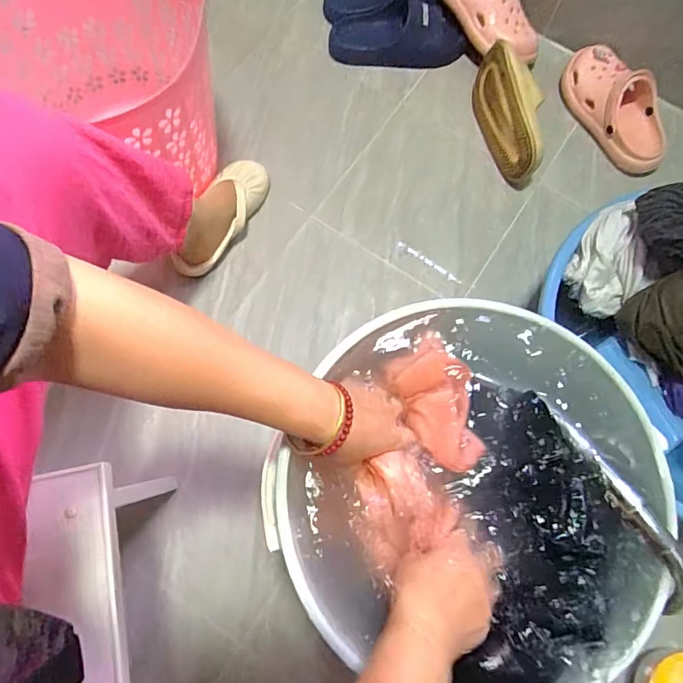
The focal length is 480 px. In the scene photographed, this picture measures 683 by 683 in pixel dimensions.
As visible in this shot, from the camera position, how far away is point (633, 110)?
95.3 centimetres

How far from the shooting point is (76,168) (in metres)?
0.44

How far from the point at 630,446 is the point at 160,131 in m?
0.66

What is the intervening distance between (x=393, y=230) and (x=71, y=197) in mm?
562

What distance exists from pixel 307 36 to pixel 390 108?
0.25 meters

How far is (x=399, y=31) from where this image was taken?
1.00 metres

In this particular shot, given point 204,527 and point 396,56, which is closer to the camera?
point 204,527

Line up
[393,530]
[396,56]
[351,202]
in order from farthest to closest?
[396,56], [351,202], [393,530]

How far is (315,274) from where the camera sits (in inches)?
34.25

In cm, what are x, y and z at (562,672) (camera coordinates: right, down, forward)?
(17.4, 26.1, 37.5)

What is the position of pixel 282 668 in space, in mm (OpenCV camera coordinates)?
(-80, 446, 650)

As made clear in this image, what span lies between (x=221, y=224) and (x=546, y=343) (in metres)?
0.56

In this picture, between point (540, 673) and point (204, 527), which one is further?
point (204, 527)

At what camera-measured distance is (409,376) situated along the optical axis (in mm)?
460

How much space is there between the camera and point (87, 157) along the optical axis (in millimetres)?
453

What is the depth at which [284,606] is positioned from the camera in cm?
68.5

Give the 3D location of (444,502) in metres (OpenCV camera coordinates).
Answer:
(0.090, 0.141, 0.419)

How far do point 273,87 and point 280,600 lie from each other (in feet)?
3.11

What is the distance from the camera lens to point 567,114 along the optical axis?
1.00m

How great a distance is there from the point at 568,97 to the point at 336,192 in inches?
20.14

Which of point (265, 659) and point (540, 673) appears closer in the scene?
point (540, 673)

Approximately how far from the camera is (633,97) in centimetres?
95.1

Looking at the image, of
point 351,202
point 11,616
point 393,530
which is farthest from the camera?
point 351,202
